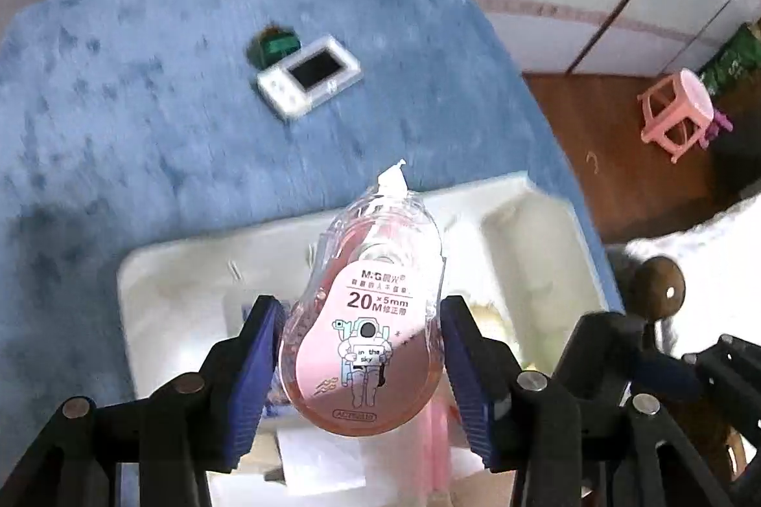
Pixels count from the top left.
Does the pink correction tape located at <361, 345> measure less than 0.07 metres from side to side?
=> yes
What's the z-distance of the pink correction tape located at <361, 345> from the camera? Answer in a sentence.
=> Seen from the camera, the pink correction tape located at <361, 345> lies at a depth of 9.8 centimetres.
